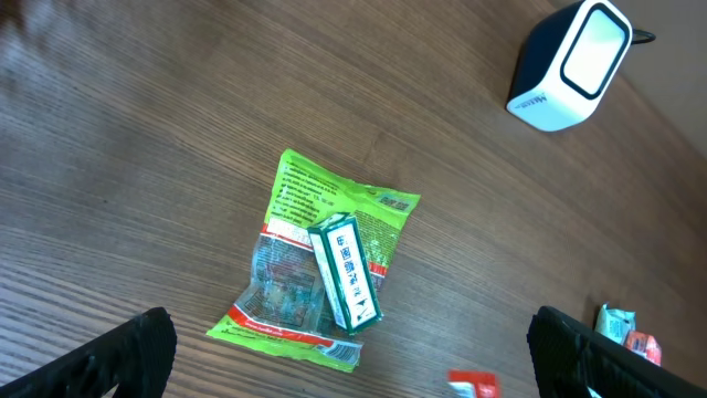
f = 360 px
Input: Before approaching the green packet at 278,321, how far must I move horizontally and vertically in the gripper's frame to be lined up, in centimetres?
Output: left by 5.9 centimetres and down by 13.7 centimetres
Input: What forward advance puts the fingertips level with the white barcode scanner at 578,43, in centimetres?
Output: 33.6 centimetres
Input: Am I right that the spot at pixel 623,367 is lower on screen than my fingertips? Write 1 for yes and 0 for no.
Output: 1
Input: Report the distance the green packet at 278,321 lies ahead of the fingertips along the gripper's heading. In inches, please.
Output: 5.5 inches
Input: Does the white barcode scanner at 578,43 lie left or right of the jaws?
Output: right
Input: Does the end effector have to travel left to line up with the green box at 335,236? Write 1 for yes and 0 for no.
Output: 1
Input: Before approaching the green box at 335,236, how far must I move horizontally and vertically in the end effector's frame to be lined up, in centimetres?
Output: left by 1.5 centimetres and down by 7.8 centimetres
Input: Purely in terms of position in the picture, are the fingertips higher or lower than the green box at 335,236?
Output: lower
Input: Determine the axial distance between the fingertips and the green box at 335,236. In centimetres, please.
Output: 17.2 centimetres
